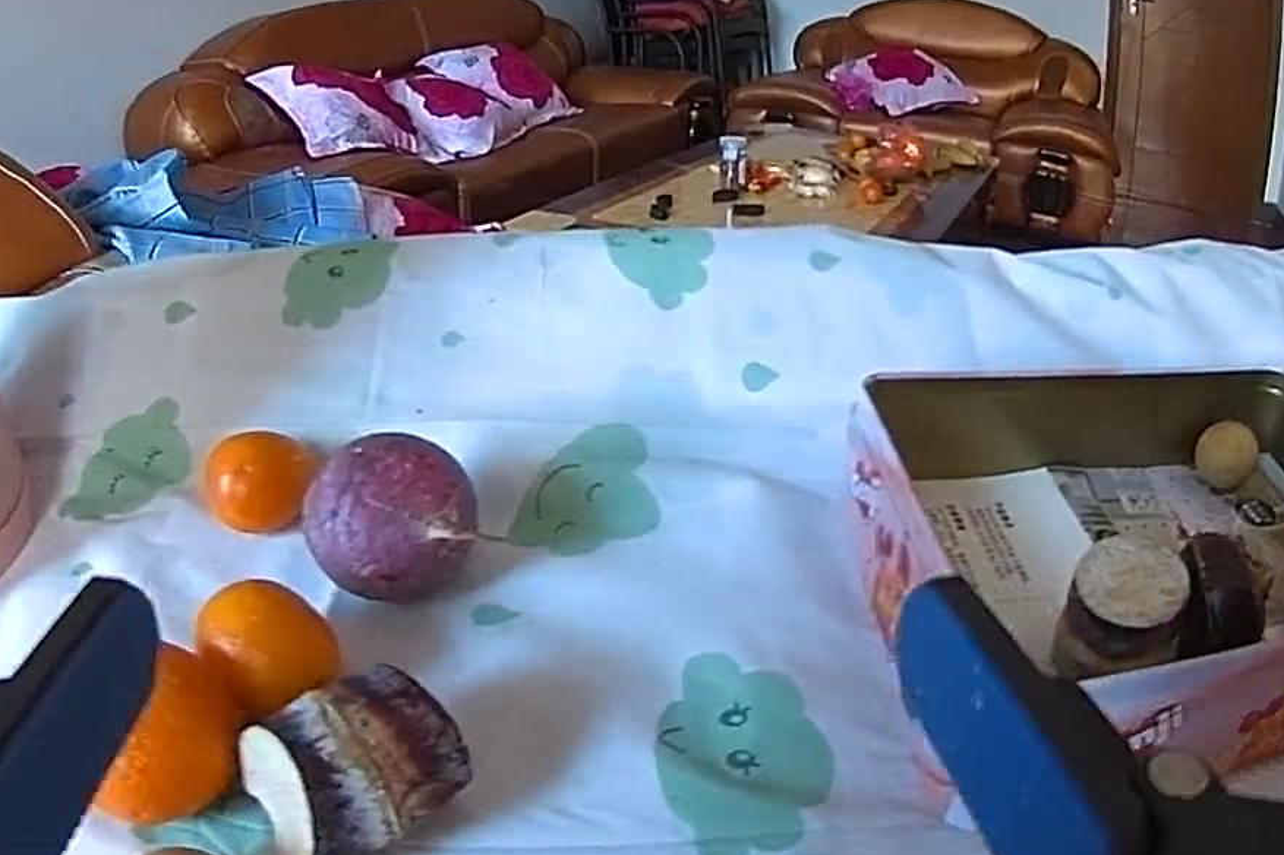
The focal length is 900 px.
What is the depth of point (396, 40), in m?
2.995
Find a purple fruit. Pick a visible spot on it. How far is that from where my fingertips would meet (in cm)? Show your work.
Where the fingertips would meet: pixel (522, 563), depth ≈ 13.1 cm
Purple fruit: pixel (390, 507), depth ≈ 24.6 cm
Forward = object depth − fingertip depth = 24.6 − 13.1 = 11.5 cm
Right of the fingertips ≈ -3.7 cm
Down from the fingertips ≈ 1.5 cm
Total distance = √(forward² + right² + down²) = √(11.5² + (-3.7)² + 1.5²) = 12.2 cm
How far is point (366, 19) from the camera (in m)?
2.936
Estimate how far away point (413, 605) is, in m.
0.262
